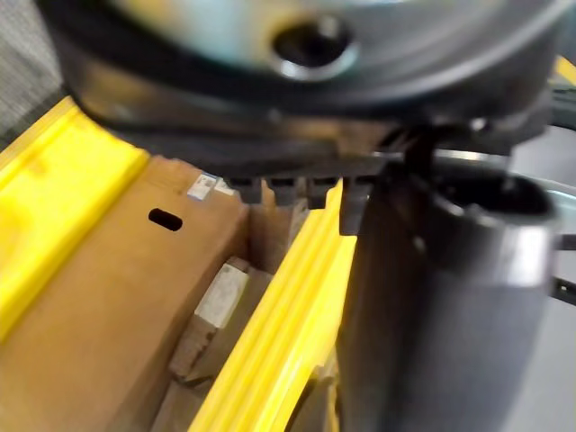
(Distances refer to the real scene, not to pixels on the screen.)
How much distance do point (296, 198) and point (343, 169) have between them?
0.055 meters

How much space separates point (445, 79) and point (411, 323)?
0.039 m

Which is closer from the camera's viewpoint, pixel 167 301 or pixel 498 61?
pixel 498 61

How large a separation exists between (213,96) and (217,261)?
0.402 m

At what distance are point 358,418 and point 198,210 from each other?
0.452 metres

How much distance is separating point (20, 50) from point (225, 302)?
646mm

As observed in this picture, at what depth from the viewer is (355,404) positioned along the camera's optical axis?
64 mm

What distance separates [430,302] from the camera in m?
0.044

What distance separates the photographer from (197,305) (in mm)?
395

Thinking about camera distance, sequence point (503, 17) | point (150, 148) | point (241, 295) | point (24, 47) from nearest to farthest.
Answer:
point (503, 17)
point (150, 148)
point (241, 295)
point (24, 47)

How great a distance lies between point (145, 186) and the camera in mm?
517

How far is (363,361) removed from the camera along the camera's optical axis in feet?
0.197

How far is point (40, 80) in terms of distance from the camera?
55.2 centimetres

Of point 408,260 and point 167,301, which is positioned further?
point 167,301

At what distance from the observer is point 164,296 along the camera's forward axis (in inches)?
16.44

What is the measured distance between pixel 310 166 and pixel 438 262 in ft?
0.112

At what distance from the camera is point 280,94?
0.042 metres

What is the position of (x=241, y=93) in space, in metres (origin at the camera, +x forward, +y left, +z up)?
(0.042, 0.009, 0.022)

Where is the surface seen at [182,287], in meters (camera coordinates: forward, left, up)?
(0.413, 0.180, -0.087)

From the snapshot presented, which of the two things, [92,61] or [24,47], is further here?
[24,47]

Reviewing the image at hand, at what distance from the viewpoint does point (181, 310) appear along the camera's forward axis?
0.393 meters

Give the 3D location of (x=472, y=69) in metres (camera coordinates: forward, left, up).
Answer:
(0.038, -0.024, 0.023)

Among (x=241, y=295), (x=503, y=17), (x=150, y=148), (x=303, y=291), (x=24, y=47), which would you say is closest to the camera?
(x=503, y=17)
